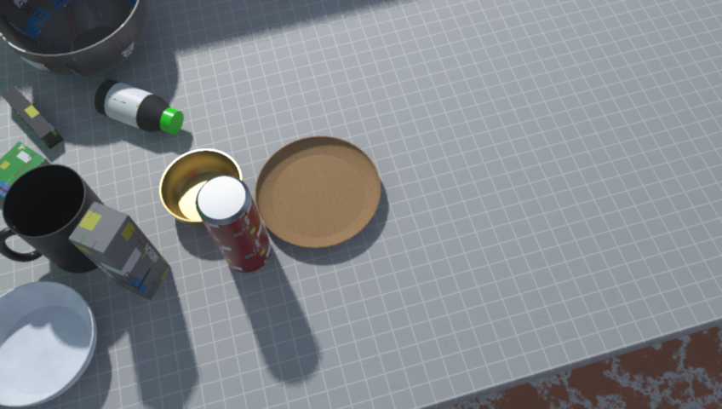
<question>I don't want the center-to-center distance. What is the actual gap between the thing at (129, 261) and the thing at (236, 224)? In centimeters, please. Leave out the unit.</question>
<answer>6</answer>
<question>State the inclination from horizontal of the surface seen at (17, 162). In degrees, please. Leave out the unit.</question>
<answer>0</answer>
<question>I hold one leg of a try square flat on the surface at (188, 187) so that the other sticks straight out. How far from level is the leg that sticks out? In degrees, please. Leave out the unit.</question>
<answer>89</answer>
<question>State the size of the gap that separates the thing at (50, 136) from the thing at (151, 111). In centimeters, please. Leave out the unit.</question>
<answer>5</answer>
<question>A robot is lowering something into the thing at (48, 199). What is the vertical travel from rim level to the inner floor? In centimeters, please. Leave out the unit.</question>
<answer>9</answer>
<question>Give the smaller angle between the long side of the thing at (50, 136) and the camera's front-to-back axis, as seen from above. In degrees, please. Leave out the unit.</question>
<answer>41</answer>
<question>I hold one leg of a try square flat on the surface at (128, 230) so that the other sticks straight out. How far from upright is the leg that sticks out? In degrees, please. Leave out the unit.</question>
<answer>90</answer>
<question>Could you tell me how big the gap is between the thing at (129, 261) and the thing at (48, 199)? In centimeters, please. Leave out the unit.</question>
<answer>3</answer>
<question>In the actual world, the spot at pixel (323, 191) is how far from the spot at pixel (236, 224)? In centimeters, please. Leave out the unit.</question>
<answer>17</answer>
